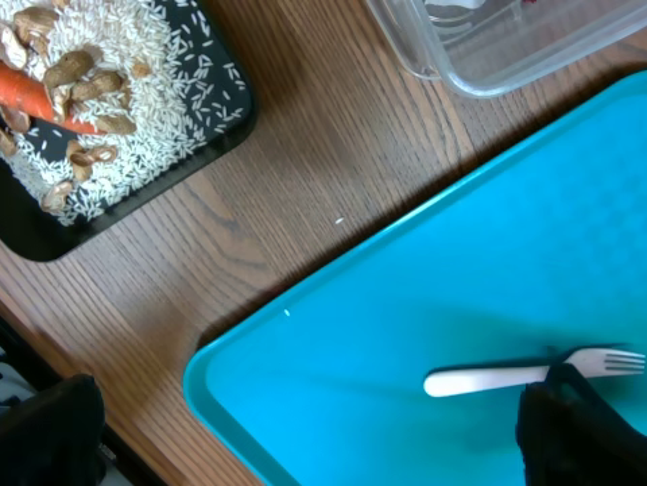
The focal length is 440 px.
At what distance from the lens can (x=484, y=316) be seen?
0.332 metres

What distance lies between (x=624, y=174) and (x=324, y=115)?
0.666 ft

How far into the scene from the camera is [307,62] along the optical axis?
270 mm

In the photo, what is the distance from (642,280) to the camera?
1.052 ft

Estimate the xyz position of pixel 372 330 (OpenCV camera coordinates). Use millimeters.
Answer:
(37, 66, 335)

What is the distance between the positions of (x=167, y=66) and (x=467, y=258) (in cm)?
23.5

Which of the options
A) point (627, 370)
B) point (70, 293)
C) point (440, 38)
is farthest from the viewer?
point (627, 370)

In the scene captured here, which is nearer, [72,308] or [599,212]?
[599,212]

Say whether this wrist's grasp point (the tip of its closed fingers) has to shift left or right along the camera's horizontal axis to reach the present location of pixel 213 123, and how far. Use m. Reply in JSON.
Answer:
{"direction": "left", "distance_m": 0.067}

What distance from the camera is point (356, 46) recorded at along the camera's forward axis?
0.875 feet

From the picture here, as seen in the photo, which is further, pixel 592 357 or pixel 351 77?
pixel 592 357

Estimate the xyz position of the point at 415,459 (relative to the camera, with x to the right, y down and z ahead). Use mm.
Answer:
(80, 189, 382)

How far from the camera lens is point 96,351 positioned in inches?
13.52

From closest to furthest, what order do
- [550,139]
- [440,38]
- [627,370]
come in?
1. [440,38]
2. [550,139]
3. [627,370]

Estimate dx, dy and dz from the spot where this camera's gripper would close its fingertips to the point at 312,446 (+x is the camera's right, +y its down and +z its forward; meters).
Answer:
(-0.007, 0.141, 0.281)

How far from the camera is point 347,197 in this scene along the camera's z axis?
30.1 centimetres

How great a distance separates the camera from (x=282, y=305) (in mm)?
324

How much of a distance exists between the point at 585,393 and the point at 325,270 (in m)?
0.218

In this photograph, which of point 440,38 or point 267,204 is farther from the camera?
point 267,204

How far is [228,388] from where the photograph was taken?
354mm

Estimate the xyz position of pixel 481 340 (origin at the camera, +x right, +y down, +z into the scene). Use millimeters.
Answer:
(122, 75, 339)

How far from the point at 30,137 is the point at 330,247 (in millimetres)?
213

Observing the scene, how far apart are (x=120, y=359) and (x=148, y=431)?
0.246ft

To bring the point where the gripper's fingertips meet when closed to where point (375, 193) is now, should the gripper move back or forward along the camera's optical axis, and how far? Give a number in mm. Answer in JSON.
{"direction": "forward", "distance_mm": 205}

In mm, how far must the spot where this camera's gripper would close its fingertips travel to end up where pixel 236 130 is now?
220

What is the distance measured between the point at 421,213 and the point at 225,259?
0.142m

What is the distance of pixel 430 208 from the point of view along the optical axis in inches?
11.82
